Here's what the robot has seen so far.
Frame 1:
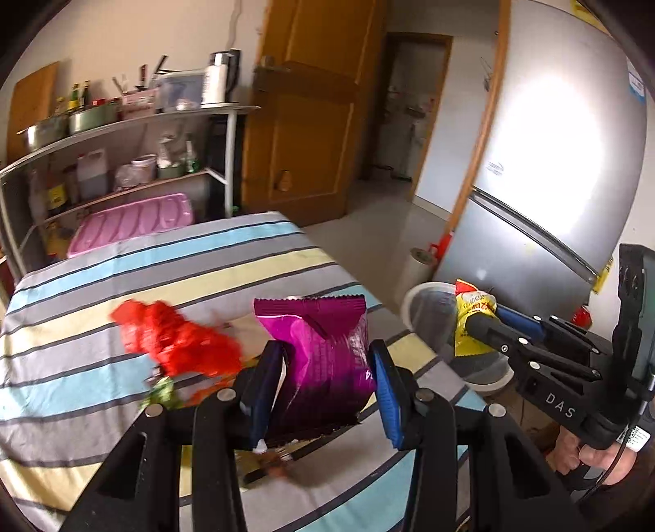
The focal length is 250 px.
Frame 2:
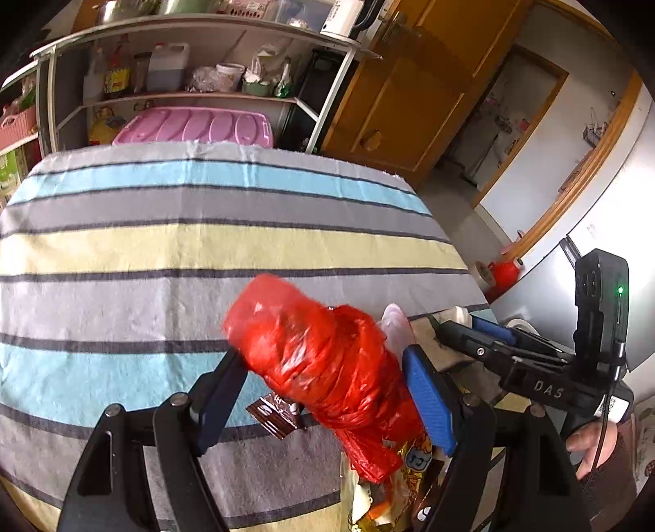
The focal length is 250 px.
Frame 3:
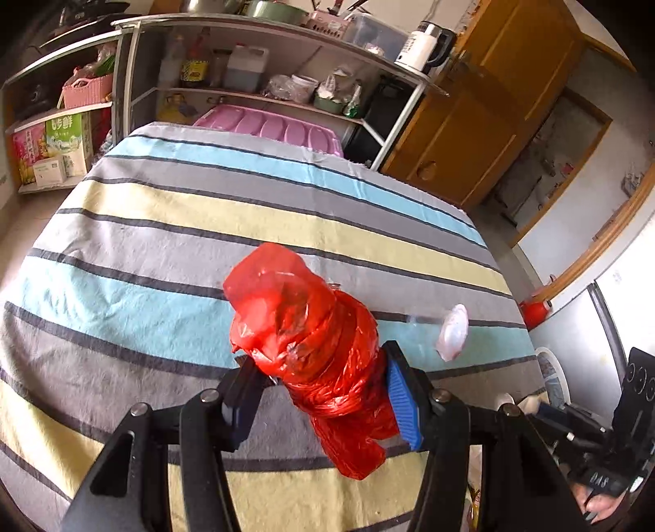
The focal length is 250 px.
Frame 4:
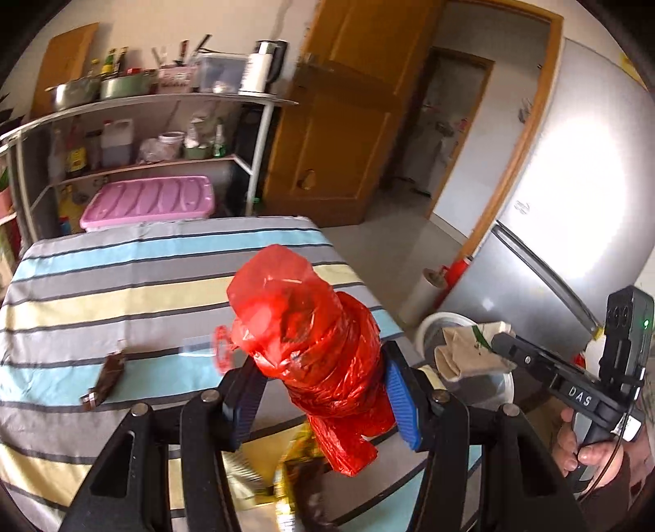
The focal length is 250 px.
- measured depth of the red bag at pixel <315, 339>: 0.086m
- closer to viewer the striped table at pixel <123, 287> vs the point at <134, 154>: The striped table at pixel <123, 287>
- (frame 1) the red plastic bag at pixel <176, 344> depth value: 0.164m
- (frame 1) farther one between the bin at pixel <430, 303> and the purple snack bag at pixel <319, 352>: The bin
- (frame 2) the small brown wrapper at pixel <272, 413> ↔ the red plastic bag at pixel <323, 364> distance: 0.061m
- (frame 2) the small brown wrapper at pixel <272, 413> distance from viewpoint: 0.121m
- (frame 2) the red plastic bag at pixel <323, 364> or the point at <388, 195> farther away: The point at <388, 195>
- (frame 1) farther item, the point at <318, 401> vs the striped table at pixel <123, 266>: The striped table at pixel <123, 266>
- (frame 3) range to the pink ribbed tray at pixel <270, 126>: 0.785m
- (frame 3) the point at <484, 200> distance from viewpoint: 2.448m
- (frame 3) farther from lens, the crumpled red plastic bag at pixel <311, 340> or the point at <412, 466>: The point at <412, 466>
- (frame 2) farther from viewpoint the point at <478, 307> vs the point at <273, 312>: The point at <478, 307>
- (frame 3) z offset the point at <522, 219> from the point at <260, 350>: 2.578m
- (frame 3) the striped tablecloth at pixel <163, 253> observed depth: 0.153m
